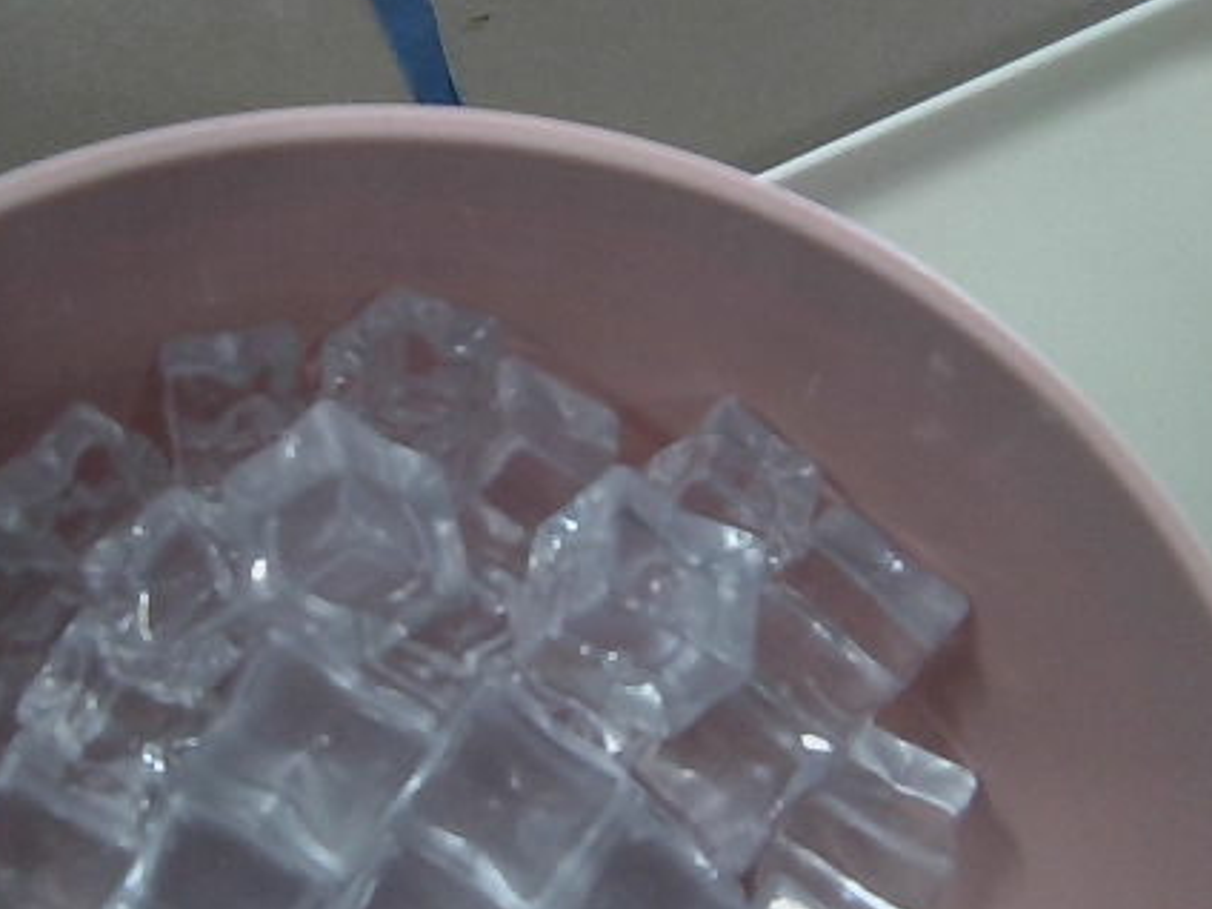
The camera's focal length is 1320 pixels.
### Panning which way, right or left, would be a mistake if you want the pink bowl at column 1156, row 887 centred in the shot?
Left

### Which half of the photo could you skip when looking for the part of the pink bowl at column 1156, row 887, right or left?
Left

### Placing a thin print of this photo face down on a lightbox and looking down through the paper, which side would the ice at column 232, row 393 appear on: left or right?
Right

